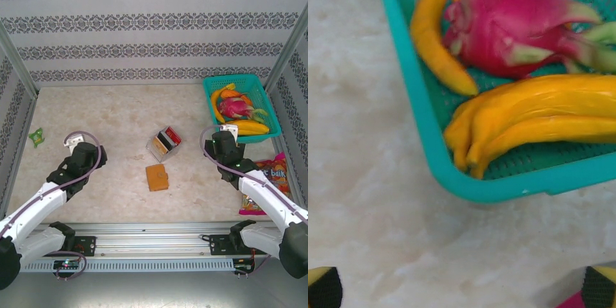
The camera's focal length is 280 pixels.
**Along the approach direction, how far is the fruit basket near column 468, row 188 past the fingertips? (Unit: cm) Reply in plain English.**
Approximately 7.4 centimeters.

**How far to the side of the end effector does the fruit basket near column 468, row 188 lie? (Unit: cm) Reply in plain English.**
Estimate: 0.4 centimeters right.

